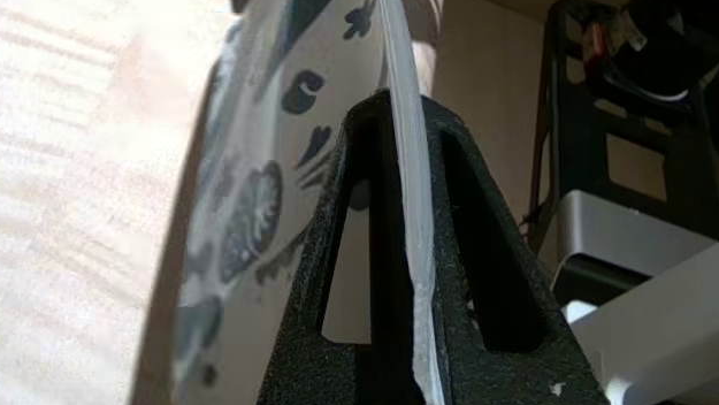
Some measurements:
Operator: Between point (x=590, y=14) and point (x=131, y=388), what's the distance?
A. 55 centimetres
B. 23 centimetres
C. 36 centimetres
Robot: A.
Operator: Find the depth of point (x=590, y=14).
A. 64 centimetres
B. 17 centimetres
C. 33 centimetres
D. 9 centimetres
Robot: A.
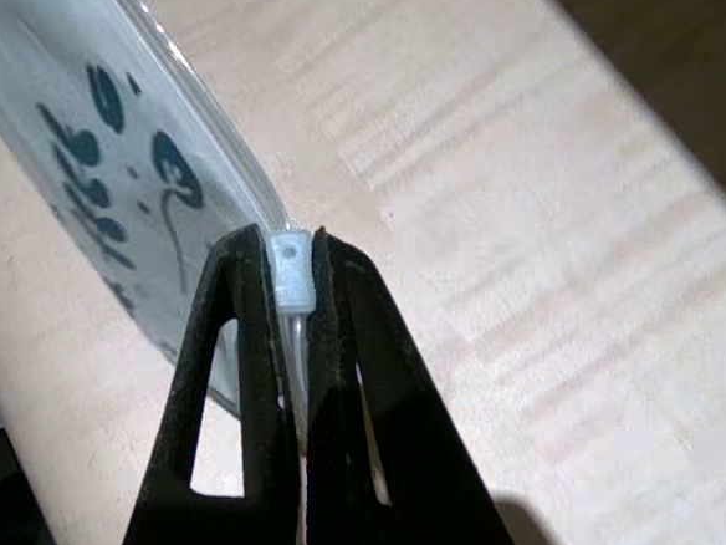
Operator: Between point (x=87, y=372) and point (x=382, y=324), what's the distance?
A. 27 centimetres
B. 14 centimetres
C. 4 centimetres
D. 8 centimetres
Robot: B.
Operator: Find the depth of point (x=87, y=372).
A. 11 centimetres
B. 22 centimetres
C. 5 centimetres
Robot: B.
